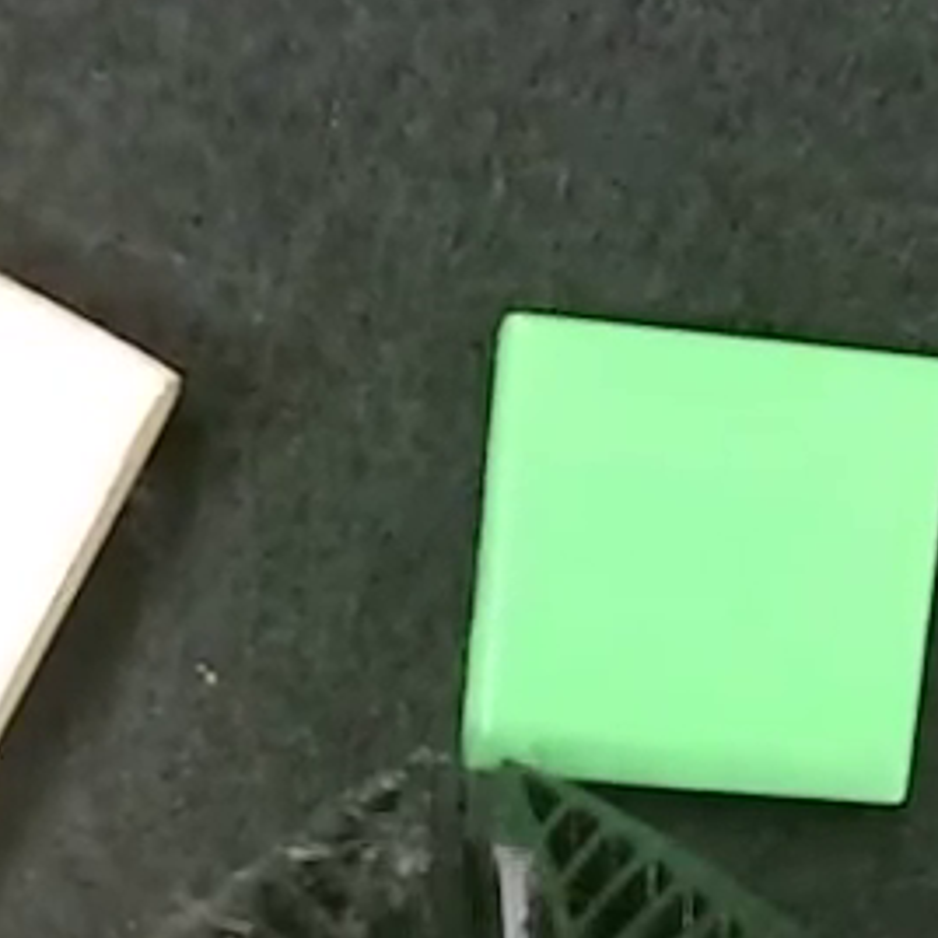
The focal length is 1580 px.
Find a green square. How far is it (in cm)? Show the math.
Position in the image: (708, 561)
Edges: (480, 538), (936, 584)
Apparent size = √((936 − 480)² + (584 − 538)²) = 458 px
Real size ≈ 3.7 cm
Depth = focal length × real size / apparent size = 1580 × 3.7 / 458 = 12.8 cm
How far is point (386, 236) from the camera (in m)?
0.13
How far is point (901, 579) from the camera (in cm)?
12.7
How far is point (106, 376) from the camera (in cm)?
12.3
